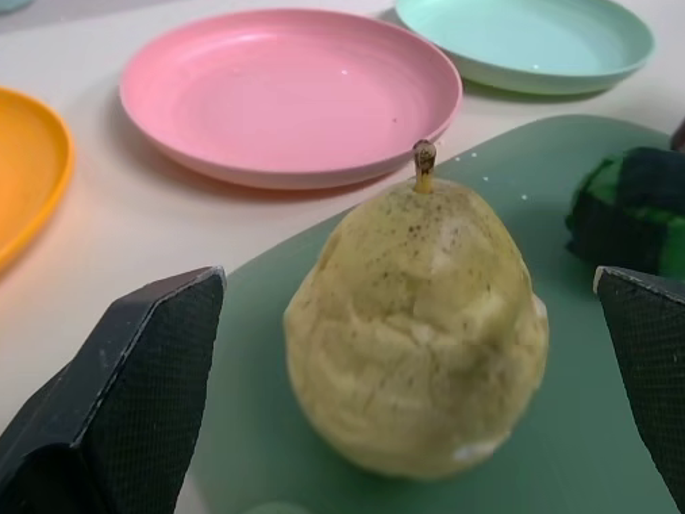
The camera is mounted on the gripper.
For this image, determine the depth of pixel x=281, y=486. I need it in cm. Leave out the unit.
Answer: 15.8
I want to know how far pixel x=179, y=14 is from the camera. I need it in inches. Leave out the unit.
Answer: 16.7
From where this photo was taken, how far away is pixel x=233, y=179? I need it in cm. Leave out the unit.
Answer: 24.9
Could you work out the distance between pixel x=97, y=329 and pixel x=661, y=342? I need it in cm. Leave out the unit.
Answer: 8.0
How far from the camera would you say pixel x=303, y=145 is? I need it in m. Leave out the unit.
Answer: 0.289
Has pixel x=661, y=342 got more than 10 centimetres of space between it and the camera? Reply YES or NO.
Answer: NO.
